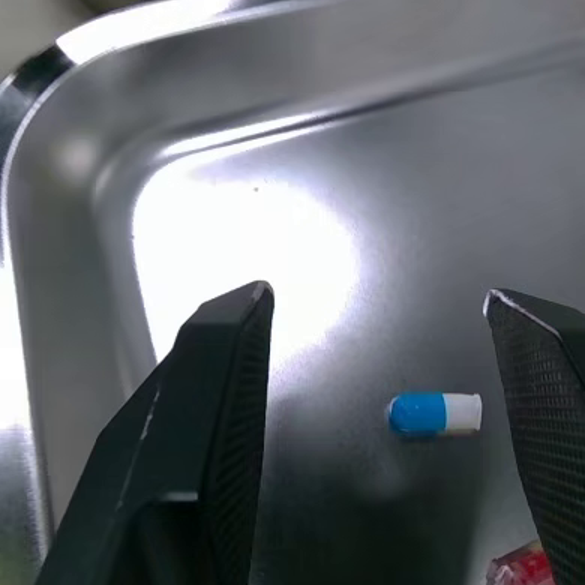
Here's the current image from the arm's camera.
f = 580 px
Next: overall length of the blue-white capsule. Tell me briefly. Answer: Probably 2.0 centimetres.
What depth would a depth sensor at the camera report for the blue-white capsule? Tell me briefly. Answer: 12.1 centimetres.
